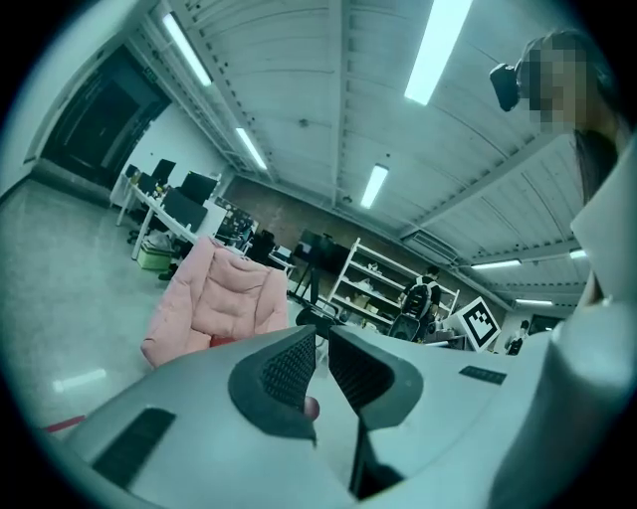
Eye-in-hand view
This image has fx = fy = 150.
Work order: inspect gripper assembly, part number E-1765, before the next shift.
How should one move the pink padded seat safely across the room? One should clear the path first, then grip the seat by its sturdy frame and move it slowly, rather than pulling on the upholstery.
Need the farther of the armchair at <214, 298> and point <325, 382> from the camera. Point <325, 382>.
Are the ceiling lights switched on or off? The ceiling lights are switched on.
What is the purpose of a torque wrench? A torque wrench is used to tighten a fastener to a specified torque.
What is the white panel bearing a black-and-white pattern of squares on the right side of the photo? It appears to be a fiducial marker board, of the kind that cameras use for tracking or calibration.
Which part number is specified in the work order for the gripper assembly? The work order specifies part number E-1765.
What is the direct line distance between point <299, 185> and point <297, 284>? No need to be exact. About 9 feet.
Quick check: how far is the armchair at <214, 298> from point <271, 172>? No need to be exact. About 13 feet.
